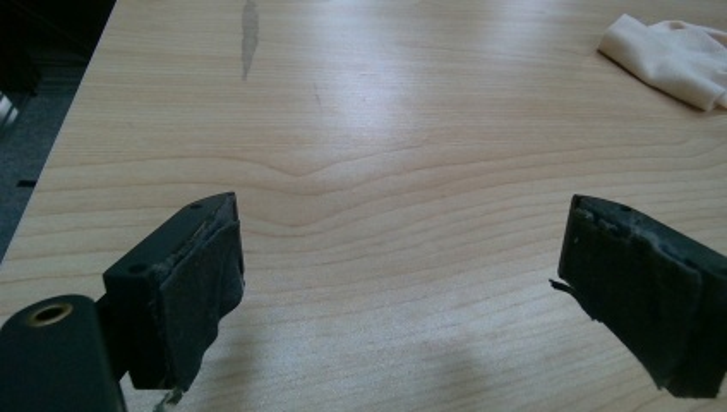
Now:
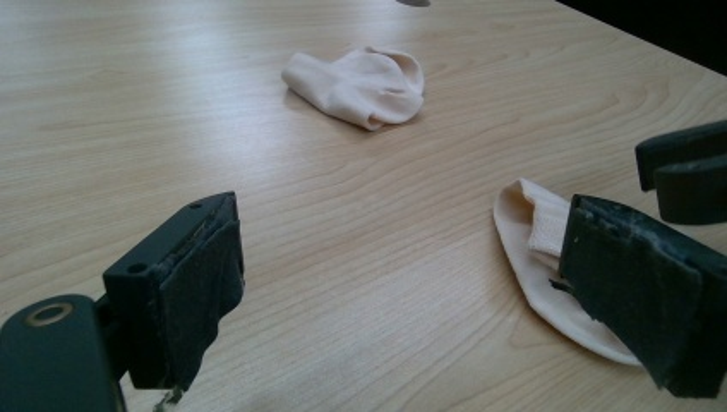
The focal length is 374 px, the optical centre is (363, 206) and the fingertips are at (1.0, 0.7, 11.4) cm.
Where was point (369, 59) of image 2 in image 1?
[696, 34]
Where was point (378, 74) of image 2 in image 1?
[702, 52]
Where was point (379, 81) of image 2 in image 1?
[713, 60]
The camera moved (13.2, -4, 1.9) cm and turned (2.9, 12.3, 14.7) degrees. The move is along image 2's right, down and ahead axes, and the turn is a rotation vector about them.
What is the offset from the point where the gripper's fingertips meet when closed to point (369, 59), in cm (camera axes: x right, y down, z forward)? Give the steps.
Match in image 1: (696, 34)
Lens distortion: small
Without the rotation = (696, 34) rotated by (-2.9, -12.3, -14.7) degrees = (527, 20)
Parallax in x = 527 - 369 = 158 px
Pixels from centre = 527 - 363 = 164 px
Depth = (focal length × move right - pixels from centre × move ahead) / parallax = (374 × 13.2 - 164 × 1.9) / 158 = (4936.8 - 311.6) / 158 = 4625.2 / 158 = 29.3 cm
Right of the camera = (x - centre x) × depth / focal length = (369 - 363) × 29.3 / 374 = 0.5 cm
Down from the camera = (y - centre y) × depth / focal length = (59 - 206) × 29.3 / 374 = -11.5 cm
From the fingertips = (right, down, depth) - fingertips = (0.5, -11.5, 29.3) - (1.0, 0.7, 11.4) = (-0.5, -12.2, 17.9) cm
Between the fingers? no
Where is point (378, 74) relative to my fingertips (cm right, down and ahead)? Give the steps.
Match in image 1: (702, 52)
Lens distortion: small
Without the rotation = (702, 52) rotated by (-2.9, -12.3, -14.7) degrees = (536, 34)
Parallax in x = 536 - 378 = 158 px
Pixels from centre = 536 - 363 = 173 px
Depth = (focal length × move right - pixels from centre × move ahead) / parallax = (374 × 13.2 - 173 × 1.9) / 158 = (4936.8 - 328.7) / 158 = 4608.1 / 158 = 29.2 cm
Right of the camera = (x - centre x) × depth / focal length = (378 - 363) × 29.2 / 374 = 1.2 cm
Down from the camera = (y - centre y) × depth / focal length = (74 - 206) × 29.2 / 374 = -10.3 cm
From the fingertips = (right, down, depth) - fingertips = (1.2, -10.3, 29.2) - (1.0, 0.7, 11.4) = (0.2, -11.0, 17.8) cm
Between the fingers? no
